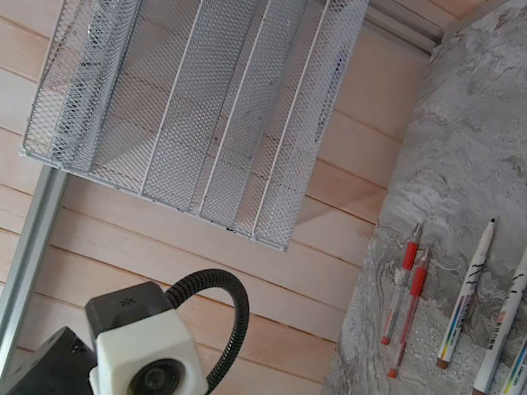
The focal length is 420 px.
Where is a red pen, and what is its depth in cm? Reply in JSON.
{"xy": [410, 251], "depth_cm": 47.7}
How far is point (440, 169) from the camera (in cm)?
48.3
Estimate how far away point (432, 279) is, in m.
0.433
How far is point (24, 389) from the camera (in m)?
0.207
